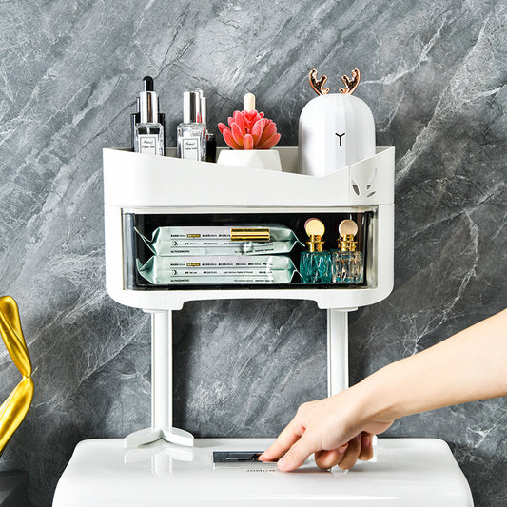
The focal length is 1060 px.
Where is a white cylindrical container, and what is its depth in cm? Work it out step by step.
Position in the image: (334, 133)
Endpoints: (302, 172), (362, 101)
Span in the image = √((362 - 302)² + (172 - 101)²) = 93 px
Physical span ≈ 9.6 cm
Depth = focal length · physical span / span in the image = 1060 · 9.6 / 93 = 109.4 cm
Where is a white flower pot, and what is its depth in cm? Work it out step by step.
Position in the image: (251, 159)
Endpoints: (218, 156), (281, 163)
Span in the image = √((281 - 218)² + (163 - 156)²) = 63 px
Physical span ≈ 6.5 cm
Depth = focal length · physical span / span in the image = 1060 · 6.5 / 63 = 109.4 cm
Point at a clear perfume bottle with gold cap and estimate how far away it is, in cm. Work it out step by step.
Position in the image: (315, 255)
Endpoints: (314, 218), (316, 282)
Span in the image = √((316 - 314)² + (282 - 218)²) = 64 px
Physical span ≈ 6.8 cm
Depth = focal length · physical span / span in the image = 1060 · 6.8 / 64 = 112.6 cm
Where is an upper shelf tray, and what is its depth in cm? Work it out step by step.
Position in the image: (241, 182)
Endpoints: (104, 179), (392, 185)
Span in the image = √((392 - 104)² + (185 - 179)²) = 288 px
Physical span ≈ 29.5 cm
Depth = focal length · physical span / span in the image = 1060 · 29.5 / 288 = 108.6 cm
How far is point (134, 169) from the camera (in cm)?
107.9
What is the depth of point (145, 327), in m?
1.218
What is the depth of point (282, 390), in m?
1.226
